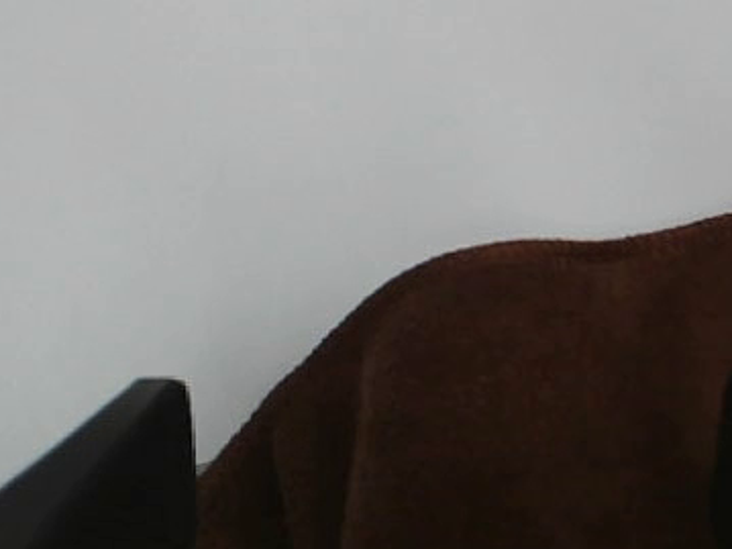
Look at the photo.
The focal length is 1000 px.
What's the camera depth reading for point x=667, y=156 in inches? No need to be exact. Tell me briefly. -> About 9 inches.
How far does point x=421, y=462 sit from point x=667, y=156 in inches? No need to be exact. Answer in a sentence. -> It comes to 4 inches.
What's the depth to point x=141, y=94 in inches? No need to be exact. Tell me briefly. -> About 9 inches from the camera.
